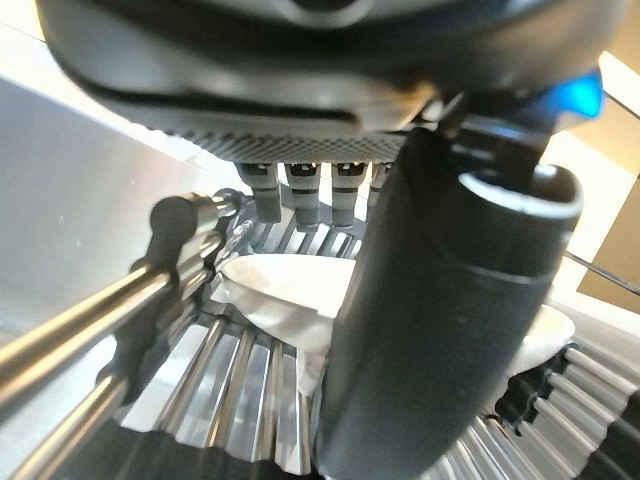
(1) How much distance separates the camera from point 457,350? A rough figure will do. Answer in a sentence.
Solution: The depth of point 457,350 is 2in.
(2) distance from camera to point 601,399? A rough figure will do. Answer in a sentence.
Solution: The photo places point 601,399 at a depth of 6in.
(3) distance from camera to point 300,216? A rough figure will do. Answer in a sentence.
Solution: The distance from the camera to point 300,216 is 6in.
